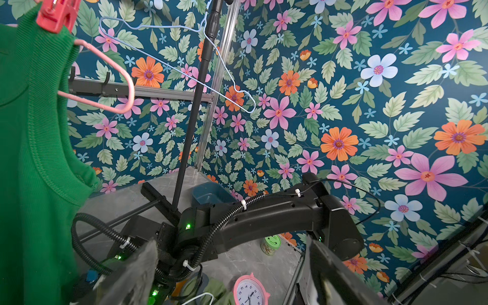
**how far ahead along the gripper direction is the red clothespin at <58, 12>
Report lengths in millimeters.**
114 mm

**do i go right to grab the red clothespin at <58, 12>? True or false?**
false

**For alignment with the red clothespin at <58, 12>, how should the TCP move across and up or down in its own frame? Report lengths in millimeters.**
left: 148 mm, up: 123 mm

